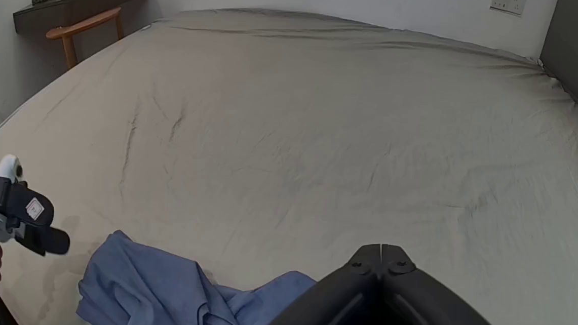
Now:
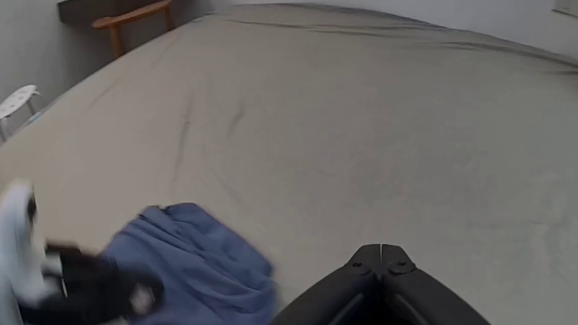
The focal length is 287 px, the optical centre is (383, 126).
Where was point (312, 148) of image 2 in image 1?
[244, 146]
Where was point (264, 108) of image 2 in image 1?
[203, 111]
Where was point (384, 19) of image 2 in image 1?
[324, 22]
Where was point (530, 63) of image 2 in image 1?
[465, 59]
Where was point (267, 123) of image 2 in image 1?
[205, 125]
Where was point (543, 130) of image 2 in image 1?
[469, 122]
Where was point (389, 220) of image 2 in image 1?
[310, 208]
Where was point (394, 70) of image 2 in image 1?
[328, 71]
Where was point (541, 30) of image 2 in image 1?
[479, 27]
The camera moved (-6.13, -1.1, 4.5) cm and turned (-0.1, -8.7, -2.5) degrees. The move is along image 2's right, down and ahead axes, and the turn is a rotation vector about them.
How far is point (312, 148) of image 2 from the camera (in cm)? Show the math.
In image 1: (244, 146)
Lens distortion: too large to triangulate
Depth by eye ≈ 50.2 cm
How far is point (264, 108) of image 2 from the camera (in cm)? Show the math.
In image 1: (203, 111)
Lens distortion: too large to triangulate
Depth by eye ≈ 58.8 cm
